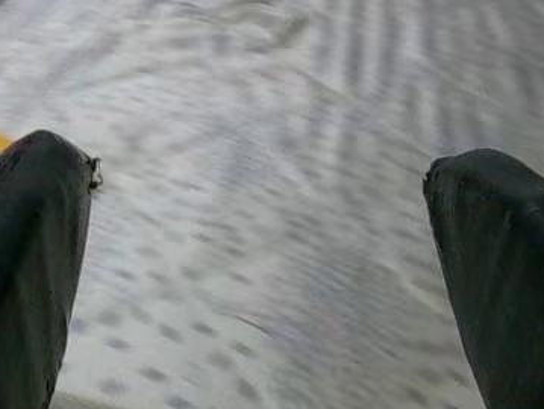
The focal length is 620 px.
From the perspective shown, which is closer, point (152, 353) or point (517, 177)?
point (517, 177)

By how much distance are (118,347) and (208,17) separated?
1.181ft

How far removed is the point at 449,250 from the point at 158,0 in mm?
522

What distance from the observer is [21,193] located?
72mm

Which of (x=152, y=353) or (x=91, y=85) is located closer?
(x=152, y=353)

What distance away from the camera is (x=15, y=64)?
44.5 cm

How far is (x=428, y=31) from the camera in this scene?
0.57m

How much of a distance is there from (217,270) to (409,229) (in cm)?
11.3

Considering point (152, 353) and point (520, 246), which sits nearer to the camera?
point (520, 246)

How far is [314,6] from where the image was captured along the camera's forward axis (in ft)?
1.93

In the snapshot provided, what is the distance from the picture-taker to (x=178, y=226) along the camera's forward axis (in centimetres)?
33.1

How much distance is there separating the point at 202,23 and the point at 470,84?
23.3 cm

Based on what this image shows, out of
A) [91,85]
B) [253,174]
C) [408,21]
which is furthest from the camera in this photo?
[408,21]

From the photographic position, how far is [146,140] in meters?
0.39

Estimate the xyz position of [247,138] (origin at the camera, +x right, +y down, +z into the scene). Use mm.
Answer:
(-16, -44, 403)

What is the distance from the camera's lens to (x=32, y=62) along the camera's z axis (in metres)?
0.45

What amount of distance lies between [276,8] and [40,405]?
0.54 meters

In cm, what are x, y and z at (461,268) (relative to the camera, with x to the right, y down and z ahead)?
(2.8, 0.9, 9.7)

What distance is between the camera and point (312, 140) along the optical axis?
1.343 feet

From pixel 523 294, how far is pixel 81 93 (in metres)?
0.40

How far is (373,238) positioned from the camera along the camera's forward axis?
34.2cm

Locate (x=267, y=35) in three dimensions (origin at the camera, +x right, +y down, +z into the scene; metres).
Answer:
(-0.003, -0.149, 0.529)

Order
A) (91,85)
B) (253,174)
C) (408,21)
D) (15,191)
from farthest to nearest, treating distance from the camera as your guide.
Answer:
(408,21), (91,85), (253,174), (15,191)
